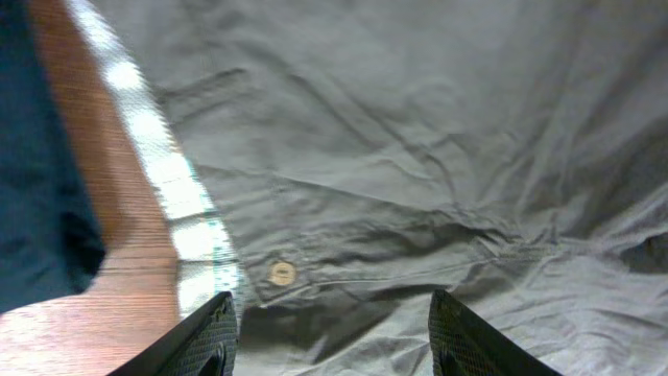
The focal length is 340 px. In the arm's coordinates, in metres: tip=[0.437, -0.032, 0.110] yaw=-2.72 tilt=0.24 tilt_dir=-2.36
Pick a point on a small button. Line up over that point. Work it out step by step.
Small button: at (284, 273)
Where the gripper would land: (289, 171)
Offset right in the picture ≈ -0.007 m
Offset up in the picture ≈ -0.074 m
Picture right, in the arm's axes = (cos(yaw), sin(yaw)) = (cos(-2.72), sin(-2.72)) = (-0.912, -0.409)
Picture up, in the arm's axes = (-sin(yaw), cos(yaw)) = (0.409, -0.912)
Move = offset right · picture right + offset up · picture up = -0.007 · (-0.912, -0.409) + (-0.074) · (0.409, -0.912) = (-0.024, 0.070) m
Target = tip + move = (0.437, -0.032) + (-0.024, 0.070) = (0.413, 0.038) m
Distance to move = √((-0.024)² + 0.070²) = 0.074 m
Already lined up (within 0.02 m)? 0.074 ≥ 0.02, so no
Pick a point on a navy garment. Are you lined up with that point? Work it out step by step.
Navy garment: at (52, 247)
Where the gripper would land: (289, 171)
Offset right in the picture ≈ -0.121 m
Offset up in the picture ≈ -0.023 m
Picture right, in the arm's axes = (cos(yaw), sin(yaw)) = (cos(-2.72), sin(-2.72)) = (-0.912, -0.409)
Picture up, in the arm's axes = (-sin(yaw), cos(yaw)) = (0.409, -0.912)
Move = offset right · picture right + offset up · picture up = -0.121 · (-0.912, -0.409) + (-0.023) · (0.409, -0.912) = (0.101, 0.070) m
Target = tip + move = (0.437, -0.032) + (0.101, 0.070) = (0.538, 0.038) m
Distance to move = √(0.101² + 0.070²) = 0.123 m
Lined up (within 0.02 m)? 0.123 ≥ 0.02, so no
